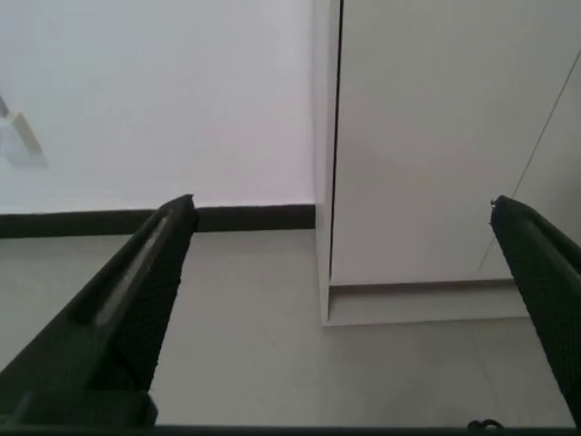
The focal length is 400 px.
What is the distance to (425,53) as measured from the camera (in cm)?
27.5

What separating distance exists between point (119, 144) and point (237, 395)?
0.36 metres

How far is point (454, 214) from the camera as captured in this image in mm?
382

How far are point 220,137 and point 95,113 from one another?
6.20 inches

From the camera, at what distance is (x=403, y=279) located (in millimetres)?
453

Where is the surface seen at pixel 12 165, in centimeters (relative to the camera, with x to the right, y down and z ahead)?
(-38.2, -7.2, 55.9)

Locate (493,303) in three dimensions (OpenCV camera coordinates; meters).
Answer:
(0.285, 0.120, 0.535)

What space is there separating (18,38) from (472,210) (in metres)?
0.53

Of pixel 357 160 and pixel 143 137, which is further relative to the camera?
pixel 143 137

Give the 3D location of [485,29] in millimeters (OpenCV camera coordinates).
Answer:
(135, -131, 264)

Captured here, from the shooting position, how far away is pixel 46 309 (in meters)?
0.56

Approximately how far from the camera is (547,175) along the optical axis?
350 millimetres

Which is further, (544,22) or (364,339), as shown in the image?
(364,339)

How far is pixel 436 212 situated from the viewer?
1.246 ft

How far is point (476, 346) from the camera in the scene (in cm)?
50.3

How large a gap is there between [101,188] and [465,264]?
506 mm

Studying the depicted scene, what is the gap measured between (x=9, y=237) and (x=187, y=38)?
44.2 cm

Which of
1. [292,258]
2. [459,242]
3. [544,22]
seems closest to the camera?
[544,22]

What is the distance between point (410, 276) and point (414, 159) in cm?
16.8

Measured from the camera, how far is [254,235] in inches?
25.14

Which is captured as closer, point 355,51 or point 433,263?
point 355,51

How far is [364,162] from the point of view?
0.34 metres

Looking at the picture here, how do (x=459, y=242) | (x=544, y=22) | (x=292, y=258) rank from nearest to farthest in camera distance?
(x=544, y=22), (x=459, y=242), (x=292, y=258)
